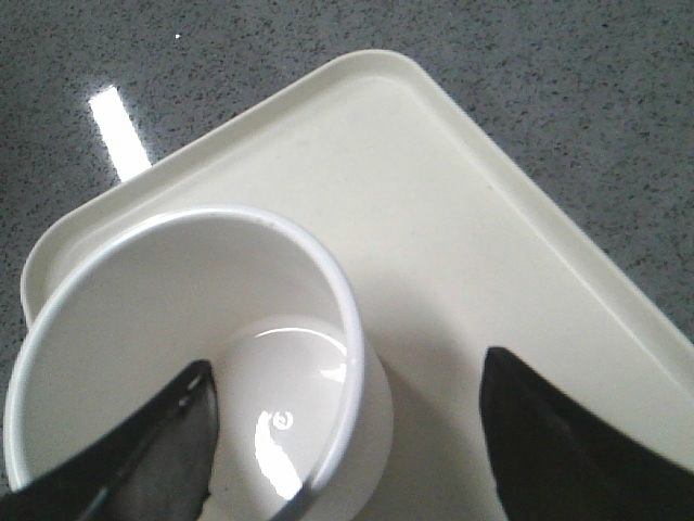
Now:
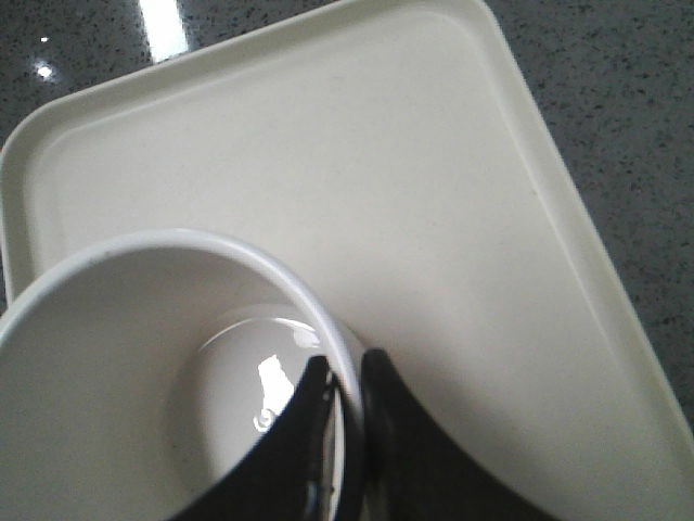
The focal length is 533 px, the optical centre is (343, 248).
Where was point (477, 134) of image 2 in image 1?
[430, 155]
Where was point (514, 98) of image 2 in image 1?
[452, 120]
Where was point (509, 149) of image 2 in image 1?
[460, 160]
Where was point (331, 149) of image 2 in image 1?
[310, 197]
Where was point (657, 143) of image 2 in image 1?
[581, 127]
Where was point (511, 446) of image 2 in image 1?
hidden
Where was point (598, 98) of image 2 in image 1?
[521, 106]
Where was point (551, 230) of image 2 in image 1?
[514, 213]
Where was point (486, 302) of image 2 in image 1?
[476, 285]
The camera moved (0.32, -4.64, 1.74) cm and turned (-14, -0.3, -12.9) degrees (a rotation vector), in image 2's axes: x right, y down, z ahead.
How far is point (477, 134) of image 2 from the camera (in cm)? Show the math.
Same point in image 1: (430, 155)
Lens distortion: small
Corrected for the turn = (430, 155) rotated by (14, 0.3, 12.9) degrees = (475, 38)
Disparity in y = 38 - 134 = -96 px
Pixels from centre = 38 - 248 = -210 px
Depth = (focal length * move down - pixels from centre * move ahead) / disparity = (533 * (-4.64) - (-210) * 1.74) / (-96) = (-2473.12 - (-365.4)) / (-96) = -2107.72 / (-96) = 22.0 cm
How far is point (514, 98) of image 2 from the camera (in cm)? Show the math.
Same point in image 1: (452, 120)
Lens distortion: small
Corrected for the turn = (452, 120) rotated by (14, 0.3, 12.9) degrees = (508, 3)
Disparity in y = 3 - 98 = -95 px
Pixels from centre = 3 - 248 = -245 px
Depth = (focal length * move down - pixels from centre * move ahead) / disparity = (533 * (-4.64) - (-245) * 1.74) / (-95) = (-2473.12 - (-426.3)) / (-95) = -2046.82 / (-95) = 21.5 cm
